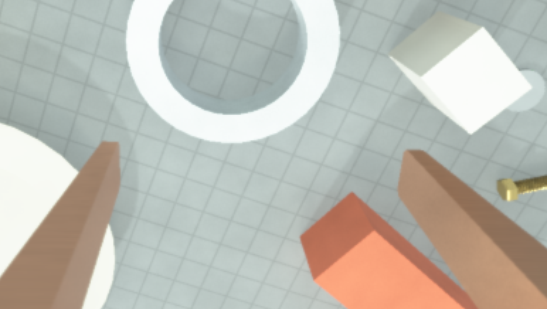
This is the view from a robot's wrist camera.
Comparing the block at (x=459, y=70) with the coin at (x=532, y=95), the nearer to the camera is the block.
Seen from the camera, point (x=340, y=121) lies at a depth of 30.1 cm.
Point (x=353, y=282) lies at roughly 30.0 cm from the camera.
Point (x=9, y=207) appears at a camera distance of 29.0 cm.
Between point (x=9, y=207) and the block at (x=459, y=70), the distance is 26.4 cm.
